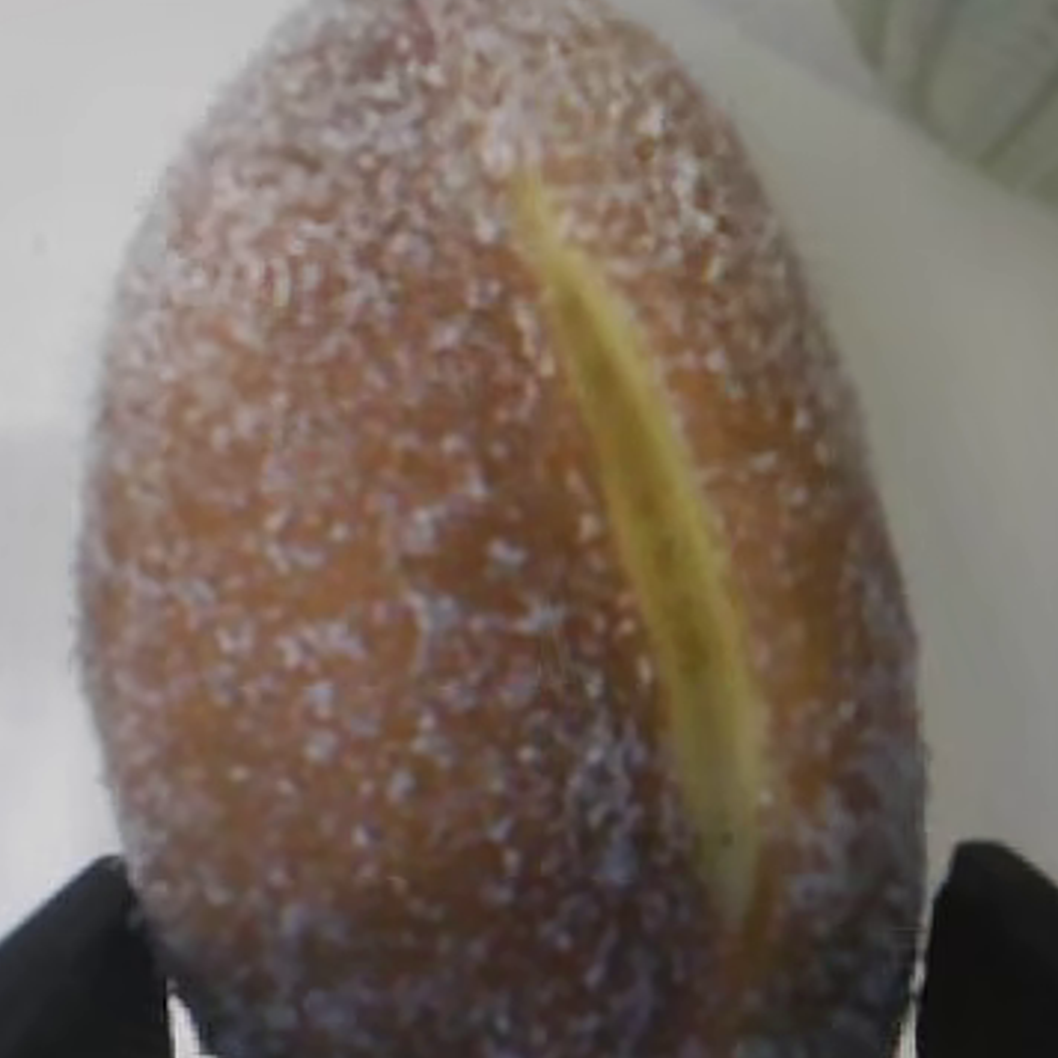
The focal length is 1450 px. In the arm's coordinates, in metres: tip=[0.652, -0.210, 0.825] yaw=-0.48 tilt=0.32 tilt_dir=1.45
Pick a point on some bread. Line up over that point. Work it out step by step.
Bread: at (491, 613)
Spot straight below the gripper: (537, 890)
Gap right in the image ~ 0.000 m
Gap up in the image ~ 0.027 m
Image right, in the arm's axes = (cos(yaw), sin(yaw)) = (cos(-0.48), sin(-0.48)) = (0.887, -0.462)
Image up, in the arm's axes = (-sin(yaw), cos(yaw)) = (0.462, 0.887)
Move = gap right * image right + gap up * image up = 0.000 * (0.887, -0.462) + 0.027 * (0.462, 0.887) = (0.012, 0.024) m
Target = tip + move = (0.652, -0.210) + (0.012, 0.024) = (0.664, -0.186) m
Length of the move = sqrt(0.012**2 + 0.024**2) = 0.027 m
Lined up before the move (within 0.02 m)? 0.027 >= 0.02, so no
